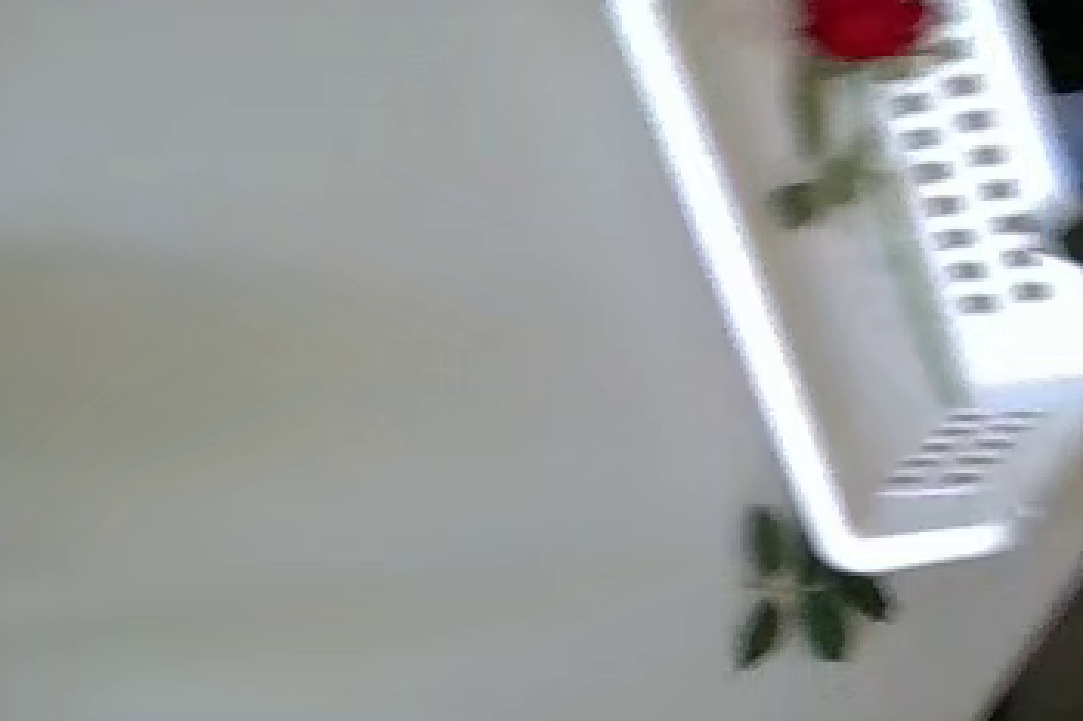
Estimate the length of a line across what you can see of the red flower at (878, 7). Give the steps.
True span: about 8.8 cm
Endpoints: (802, 7), (932, 7)
Apparent span = 932 - 802 = 130 px
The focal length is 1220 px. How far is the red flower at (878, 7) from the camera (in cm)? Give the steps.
Distance = focal length * true span / apparent span = 1220 * 8.8 / 130 = 82.6 cm
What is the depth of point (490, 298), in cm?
57.8
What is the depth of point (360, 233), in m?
0.529
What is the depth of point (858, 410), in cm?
77.6
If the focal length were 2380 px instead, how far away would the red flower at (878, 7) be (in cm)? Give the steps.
Distance = focal length * true span / apparent span = 2380 * 8.8 / 130 = 161.1 cm
